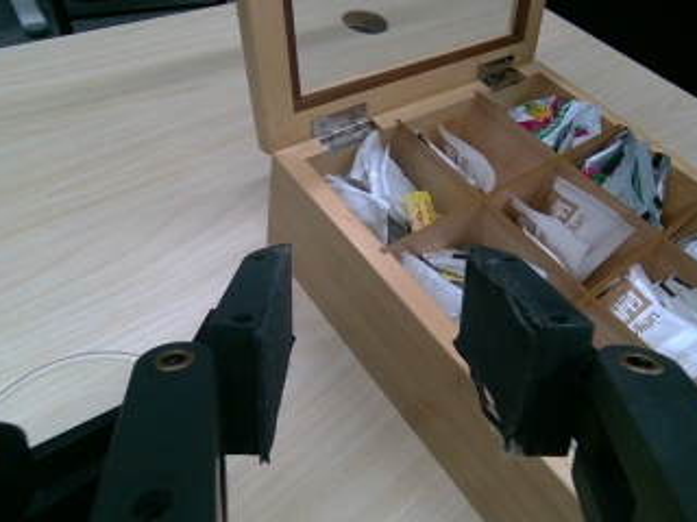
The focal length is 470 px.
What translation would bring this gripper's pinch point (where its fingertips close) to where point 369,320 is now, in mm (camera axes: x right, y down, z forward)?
(3, 22, 120)

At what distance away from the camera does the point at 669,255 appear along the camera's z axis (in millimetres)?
249

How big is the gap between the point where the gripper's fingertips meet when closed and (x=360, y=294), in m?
0.117

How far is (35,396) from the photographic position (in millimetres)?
223

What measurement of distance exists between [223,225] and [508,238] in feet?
0.571

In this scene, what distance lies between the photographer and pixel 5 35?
1.398m

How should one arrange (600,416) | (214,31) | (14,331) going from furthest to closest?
(214,31), (14,331), (600,416)

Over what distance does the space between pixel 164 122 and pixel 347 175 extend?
0.569 feet

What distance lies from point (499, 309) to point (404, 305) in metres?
0.117

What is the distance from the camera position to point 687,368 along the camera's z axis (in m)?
0.240

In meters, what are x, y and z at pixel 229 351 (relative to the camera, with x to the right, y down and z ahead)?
(-0.019, 0.014, 0.074)

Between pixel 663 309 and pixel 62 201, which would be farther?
pixel 62 201

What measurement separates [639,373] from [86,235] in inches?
11.65

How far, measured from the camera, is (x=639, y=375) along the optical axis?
6.6 centimetres

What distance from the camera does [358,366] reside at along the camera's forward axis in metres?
0.261

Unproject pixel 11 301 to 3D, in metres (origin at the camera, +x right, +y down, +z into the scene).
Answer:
(-0.181, 0.022, 0.250)

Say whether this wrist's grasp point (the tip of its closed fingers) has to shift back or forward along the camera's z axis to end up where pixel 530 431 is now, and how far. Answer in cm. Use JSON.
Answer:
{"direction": "back", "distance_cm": 3.5}

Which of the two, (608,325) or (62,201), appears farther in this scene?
(62,201)

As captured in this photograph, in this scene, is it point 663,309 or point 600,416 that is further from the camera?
point 663,309

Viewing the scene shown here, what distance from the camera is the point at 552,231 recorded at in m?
0.258

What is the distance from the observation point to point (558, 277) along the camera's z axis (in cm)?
22.8

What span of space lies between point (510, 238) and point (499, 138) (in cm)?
9.2

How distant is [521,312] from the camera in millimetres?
79

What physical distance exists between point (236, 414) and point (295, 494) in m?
0.165

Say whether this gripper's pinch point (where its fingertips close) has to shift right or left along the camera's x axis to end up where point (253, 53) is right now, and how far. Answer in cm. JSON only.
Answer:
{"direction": "left", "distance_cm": 5.1}

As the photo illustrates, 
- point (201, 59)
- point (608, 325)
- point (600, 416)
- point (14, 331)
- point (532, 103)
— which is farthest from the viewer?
point (201, 59)

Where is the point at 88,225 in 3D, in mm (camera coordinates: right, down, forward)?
(-160, -22, 287)
